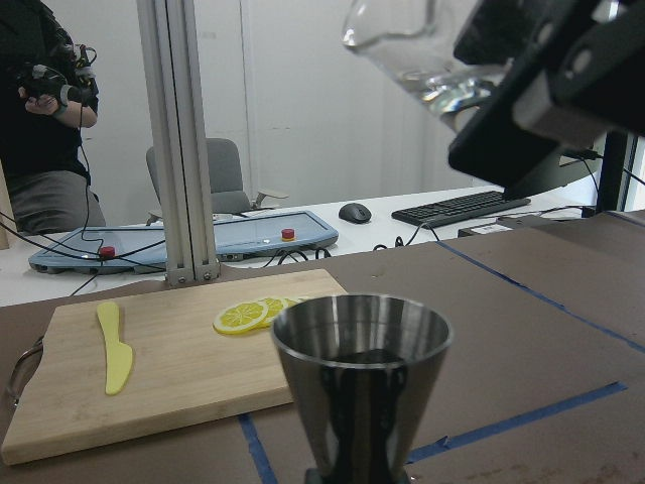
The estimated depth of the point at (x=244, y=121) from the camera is 250 cm.
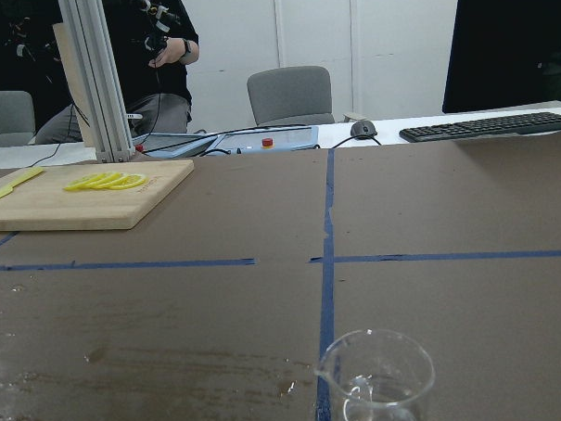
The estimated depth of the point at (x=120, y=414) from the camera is 26 cm.
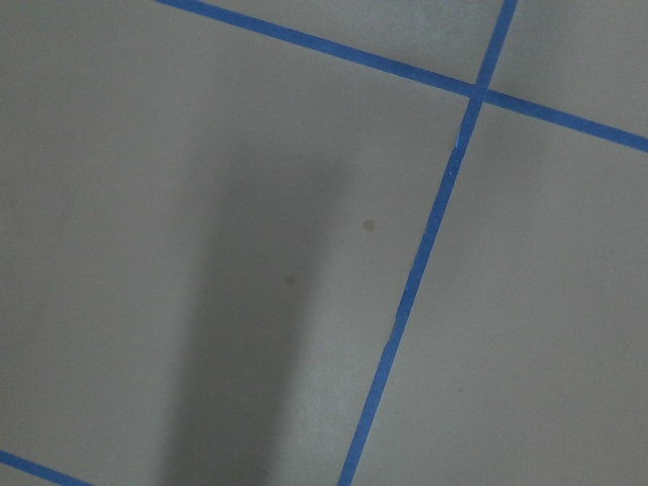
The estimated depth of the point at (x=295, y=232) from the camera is 37 cm.
